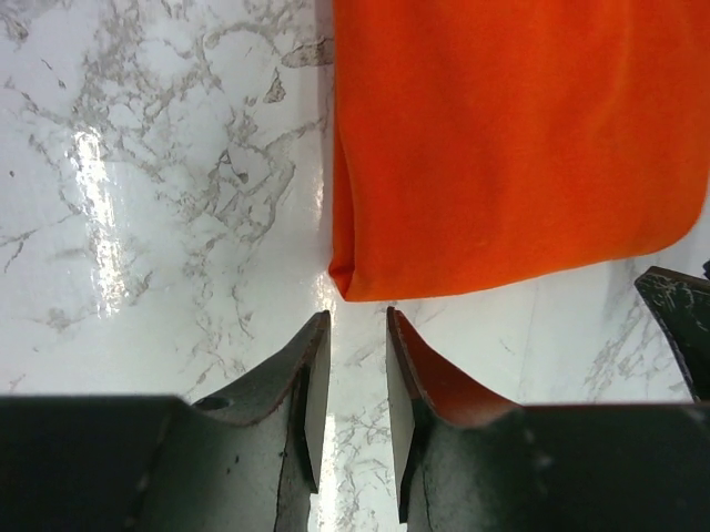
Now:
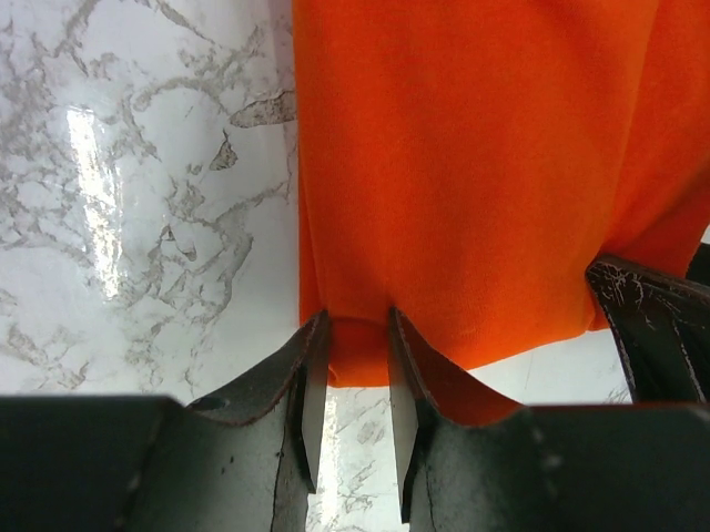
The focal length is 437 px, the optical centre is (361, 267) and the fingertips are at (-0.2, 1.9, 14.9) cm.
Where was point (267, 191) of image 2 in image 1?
[309, 124]
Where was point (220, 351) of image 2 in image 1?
[263, 270]
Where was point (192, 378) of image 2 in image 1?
[238, 294]
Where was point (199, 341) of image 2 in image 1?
[245, 259]
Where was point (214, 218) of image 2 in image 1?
[264, 146]
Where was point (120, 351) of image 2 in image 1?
[179, 263]
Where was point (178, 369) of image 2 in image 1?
[226, 284]
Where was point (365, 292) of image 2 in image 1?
[387, 216]
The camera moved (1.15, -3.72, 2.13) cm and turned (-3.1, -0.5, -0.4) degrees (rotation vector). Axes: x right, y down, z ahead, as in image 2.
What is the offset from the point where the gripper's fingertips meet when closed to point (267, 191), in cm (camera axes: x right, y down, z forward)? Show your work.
In image 1: (309, 124)
Lens distortion: small
Corrected for the turn = (309, 124) rotated by (3.1, 0.5, 0.4) degrees = (313, 97)
Shift in y = 97 - 191 = -94 px
Pixels from centre = 97 - 267 = -170 px
Depth = (focal length * move down - pixels from centre * move ahead) / shift = (437 * (-3.72) - (-170) * 2.13) / (-94) = (-1625.64 - (-362.1)) / (-94) = -1263.54 / (-94) = 13.4 cm
Right of the camera = (x - centre x) * depth / focal length = (267 - 361) * 13.4 / 437 = -2.9 cm
Down from the camera = (y - centre y) * depth / focal length = (191 - 267) * 13.4 / 437 = -2.3 cm
Offset = (right, down, depth) - fingertips = (-2.9, -2.3, 13.4) - (-0.2, 1.9, 14.9) = (-2.7, -4.2, -1.5) cm
Between the fingers? no
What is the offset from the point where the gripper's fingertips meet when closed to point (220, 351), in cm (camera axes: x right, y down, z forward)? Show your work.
In image 1: (263, 270)
Lens distortion: small
Corrected for the turn = (263, 270) rotated by (3.1, 0.5, 0.4) degrees = (267, 246)
Shift in y = 246 - 351 = -105 px
Pixels from centre = 246 - 267 = -21 px
Depth = (focal length * move down - pixels from centre * move ahead) / shift = (437 * (-3.72) - (-21) * 2.13) / (-105) = (-1625.64 - (-44.73)) / (-105) = -1580.91 / (-105) = 15.1 cm
Right of the camera = (x - centre x) * depth / focal length = (220 - 361) * 15.1 / 437 = -4.9 cm
Down from the camera = (y - centre y) * depth / focal length = (351 - 267) * 15.1 / 437 = 2.9 cm
Offset = (right, down, depth) - fingertips = (-4.9, 2.9, 15.1) - (-0.2, 1.9, 14.9) = (-4.7, 1.0, 0.2) cm
Between the fingers? maybe
